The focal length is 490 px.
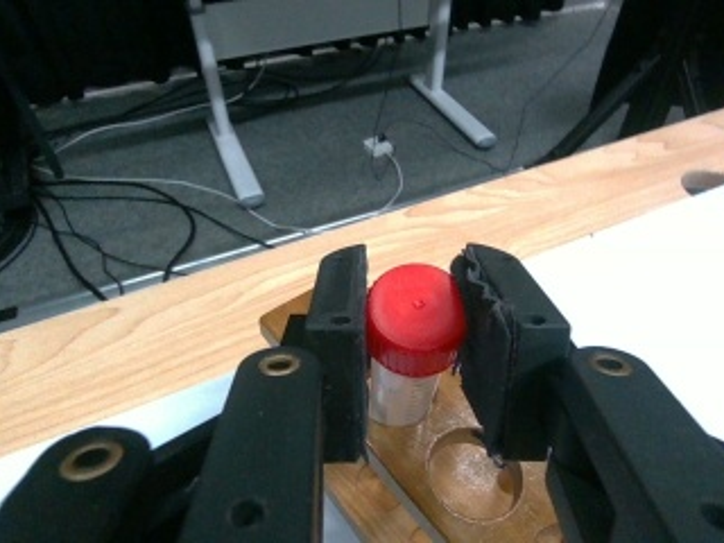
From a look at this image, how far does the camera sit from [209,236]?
125.3cm

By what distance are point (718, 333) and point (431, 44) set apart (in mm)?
1593

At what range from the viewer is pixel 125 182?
1.426 m

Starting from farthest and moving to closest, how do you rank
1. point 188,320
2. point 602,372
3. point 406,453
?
point 188,320 → point 406,453 → point 602,372

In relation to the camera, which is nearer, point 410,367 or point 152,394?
point 410,367

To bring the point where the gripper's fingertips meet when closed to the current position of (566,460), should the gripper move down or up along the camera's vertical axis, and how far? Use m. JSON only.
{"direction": "down", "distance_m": 0.020}

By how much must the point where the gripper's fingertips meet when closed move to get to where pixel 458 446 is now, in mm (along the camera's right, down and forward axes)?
(10, 31, -5)

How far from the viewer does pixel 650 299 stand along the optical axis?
0.271 m

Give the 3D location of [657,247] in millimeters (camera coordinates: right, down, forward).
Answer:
(183, -15, 301)

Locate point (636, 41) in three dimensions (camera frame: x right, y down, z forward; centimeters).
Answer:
(72.0, -60.2, 126.8)

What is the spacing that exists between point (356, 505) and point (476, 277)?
127 mm

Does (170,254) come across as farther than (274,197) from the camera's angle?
No

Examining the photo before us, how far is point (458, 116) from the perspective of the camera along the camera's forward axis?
5.241ft

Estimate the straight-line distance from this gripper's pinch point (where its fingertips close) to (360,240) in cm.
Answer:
22.6

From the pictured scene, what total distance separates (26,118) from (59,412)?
118.2 centimetres

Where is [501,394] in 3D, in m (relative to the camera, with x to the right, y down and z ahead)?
(0.022, 0.019, 0.077)

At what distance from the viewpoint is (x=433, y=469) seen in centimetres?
10.7

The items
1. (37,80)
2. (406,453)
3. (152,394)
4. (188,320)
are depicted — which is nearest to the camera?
(406,453)

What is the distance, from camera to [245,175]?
54.49 inches

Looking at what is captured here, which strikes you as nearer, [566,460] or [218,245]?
[566,460]

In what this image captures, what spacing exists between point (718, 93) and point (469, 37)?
1.206 metres

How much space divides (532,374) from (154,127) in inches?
70.65

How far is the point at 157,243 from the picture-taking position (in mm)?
1243

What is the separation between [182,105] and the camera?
1.722 metres

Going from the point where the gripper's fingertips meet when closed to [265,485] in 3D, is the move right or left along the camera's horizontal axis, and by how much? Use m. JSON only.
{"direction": "left", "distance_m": 0.021}

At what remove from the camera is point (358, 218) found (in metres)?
1.294
